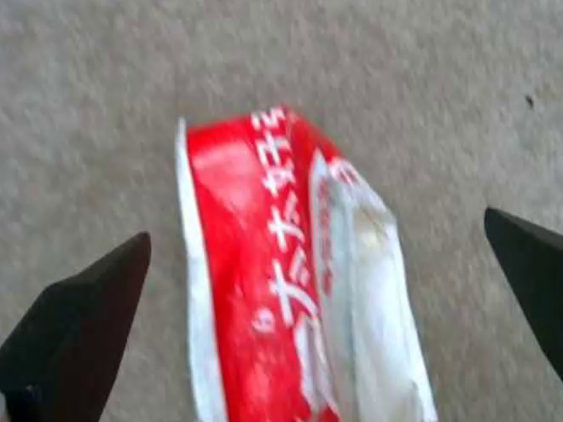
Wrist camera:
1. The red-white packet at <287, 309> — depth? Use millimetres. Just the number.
174
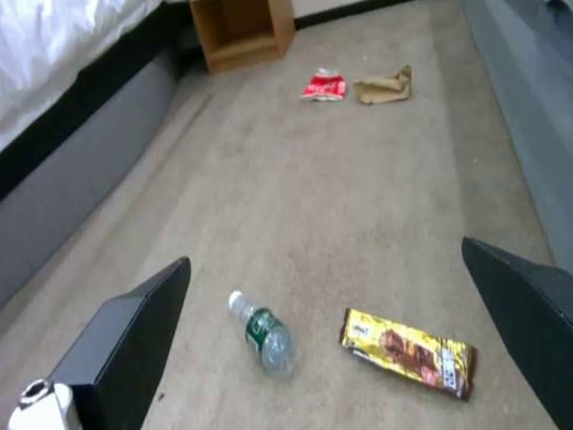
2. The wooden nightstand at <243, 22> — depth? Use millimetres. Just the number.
1896
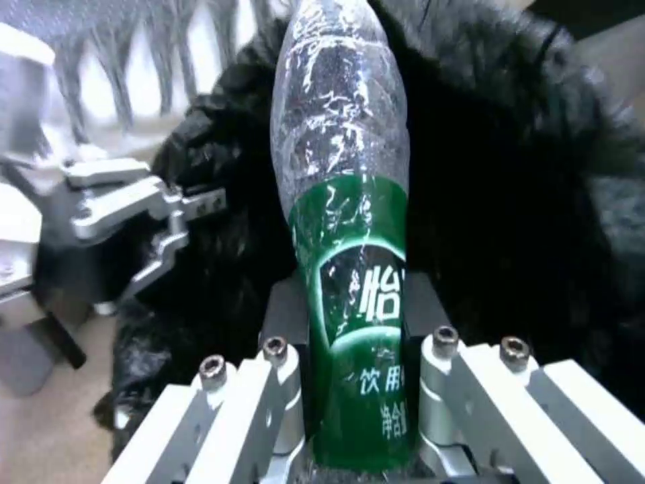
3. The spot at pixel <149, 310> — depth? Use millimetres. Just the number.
200
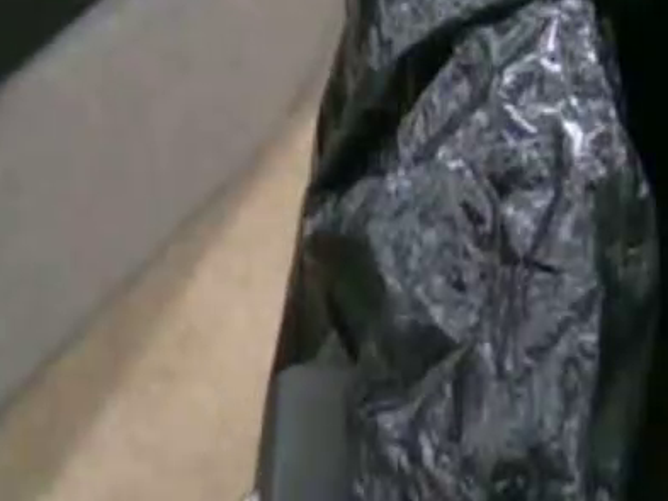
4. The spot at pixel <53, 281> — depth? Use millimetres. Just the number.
580
